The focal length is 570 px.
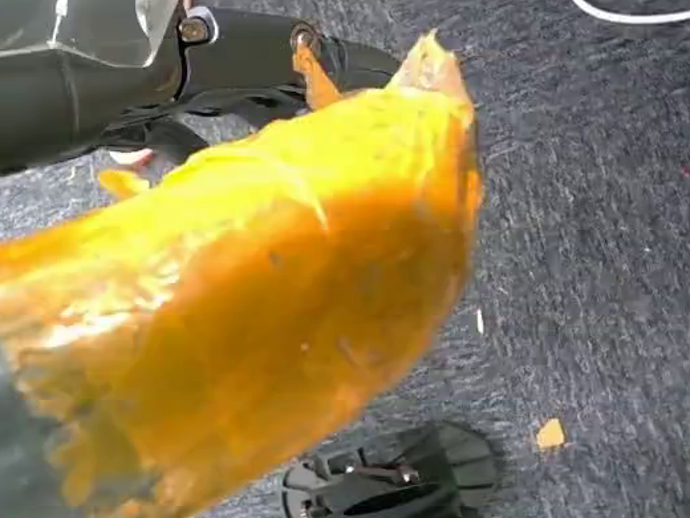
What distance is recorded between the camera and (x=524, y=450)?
1.898 ft

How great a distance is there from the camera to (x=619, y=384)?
0.562 m

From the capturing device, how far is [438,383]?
612 mm

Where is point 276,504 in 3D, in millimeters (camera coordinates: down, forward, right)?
(287, 653, -81)

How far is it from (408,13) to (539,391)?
17.37 inches

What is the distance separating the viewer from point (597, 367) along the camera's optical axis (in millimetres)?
569

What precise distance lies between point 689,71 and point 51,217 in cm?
81.9

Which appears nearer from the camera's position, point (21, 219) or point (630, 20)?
point (630, 20)

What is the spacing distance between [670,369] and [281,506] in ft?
1.387

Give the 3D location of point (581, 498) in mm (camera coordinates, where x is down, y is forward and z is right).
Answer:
(226, 558, 220)

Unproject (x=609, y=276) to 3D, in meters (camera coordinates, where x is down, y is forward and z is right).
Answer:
(0.018, 0.577, 0.249)

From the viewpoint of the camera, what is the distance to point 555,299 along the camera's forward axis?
589 millimetres

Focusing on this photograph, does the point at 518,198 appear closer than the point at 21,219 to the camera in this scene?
Yes

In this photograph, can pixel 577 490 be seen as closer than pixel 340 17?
Yes

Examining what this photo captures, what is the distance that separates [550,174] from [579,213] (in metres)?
0.048

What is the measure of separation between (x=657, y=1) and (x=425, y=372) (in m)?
0.430

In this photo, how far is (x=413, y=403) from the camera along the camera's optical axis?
61.7cm

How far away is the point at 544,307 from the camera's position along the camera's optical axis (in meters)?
0.591

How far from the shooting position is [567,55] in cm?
61.9

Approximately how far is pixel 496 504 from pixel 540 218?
0.945 feet

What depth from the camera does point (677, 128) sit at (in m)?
0.578
